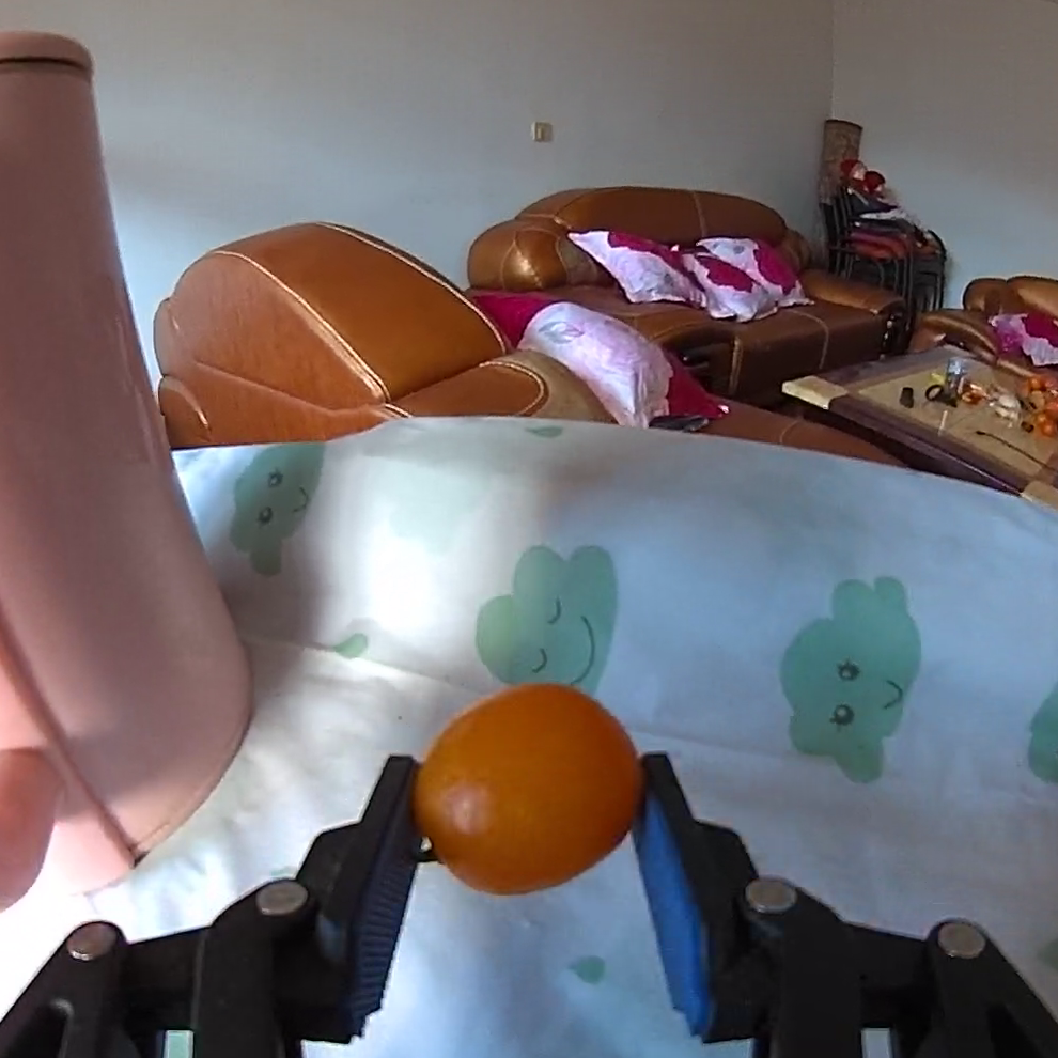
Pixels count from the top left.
**Trimming the picture from its left side, which would disappear sooner: the pink jug or the orange near [530, 782]?
A) the pink jug B) the orange**
A

**Cutting a strip off one side of this photo to lose the orange near [530, 782] but keep the pink jug, which side should I cut, left or right?
A) right B) left**
A

